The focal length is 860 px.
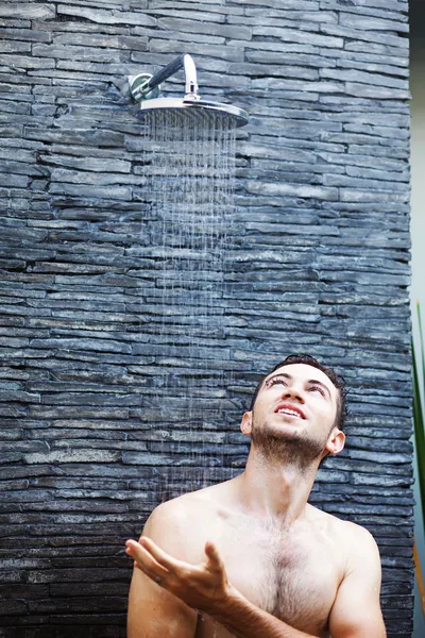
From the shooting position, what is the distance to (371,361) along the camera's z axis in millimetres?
2969

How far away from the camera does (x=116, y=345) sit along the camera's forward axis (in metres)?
2.78

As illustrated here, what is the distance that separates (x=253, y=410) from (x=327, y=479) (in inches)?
27.8

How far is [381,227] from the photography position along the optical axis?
3014mm

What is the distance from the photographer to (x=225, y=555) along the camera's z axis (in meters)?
2.14

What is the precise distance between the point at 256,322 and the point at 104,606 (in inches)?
40.8

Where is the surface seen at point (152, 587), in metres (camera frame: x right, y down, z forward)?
(-0.14, 0.64, 2.05)

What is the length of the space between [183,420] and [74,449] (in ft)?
1.19

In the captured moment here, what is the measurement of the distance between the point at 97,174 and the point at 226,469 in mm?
1057

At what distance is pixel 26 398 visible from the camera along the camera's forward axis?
270cm

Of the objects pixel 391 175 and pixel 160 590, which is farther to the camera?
pixel 391 175

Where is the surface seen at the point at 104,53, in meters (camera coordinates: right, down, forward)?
(-0.35, -0.87, 2.81)

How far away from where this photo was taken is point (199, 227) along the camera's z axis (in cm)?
285

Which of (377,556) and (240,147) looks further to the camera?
(240,147)

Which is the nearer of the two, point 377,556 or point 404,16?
point 377,556

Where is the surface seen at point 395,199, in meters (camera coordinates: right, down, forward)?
(0.65, -0.42, 3.03)

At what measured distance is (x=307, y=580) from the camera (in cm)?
216

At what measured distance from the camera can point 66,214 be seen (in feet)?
9.08

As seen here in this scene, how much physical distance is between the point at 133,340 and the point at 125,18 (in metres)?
1.07

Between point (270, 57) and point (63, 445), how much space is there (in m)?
1.48

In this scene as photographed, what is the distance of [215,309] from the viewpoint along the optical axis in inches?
112
